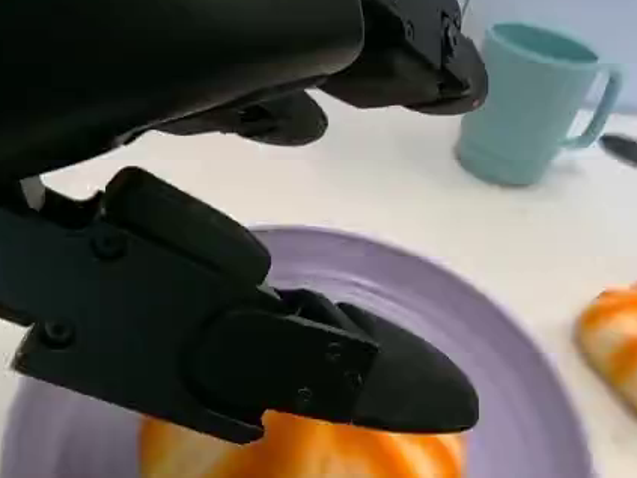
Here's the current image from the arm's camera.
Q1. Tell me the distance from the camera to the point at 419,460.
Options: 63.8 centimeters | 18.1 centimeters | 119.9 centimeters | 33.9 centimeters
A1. 18.1 centimeters

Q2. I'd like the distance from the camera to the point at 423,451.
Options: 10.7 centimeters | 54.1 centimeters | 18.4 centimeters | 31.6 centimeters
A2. 18.4 centimeters

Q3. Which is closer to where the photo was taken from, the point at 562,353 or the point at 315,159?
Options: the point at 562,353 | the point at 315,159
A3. the point at 562,353

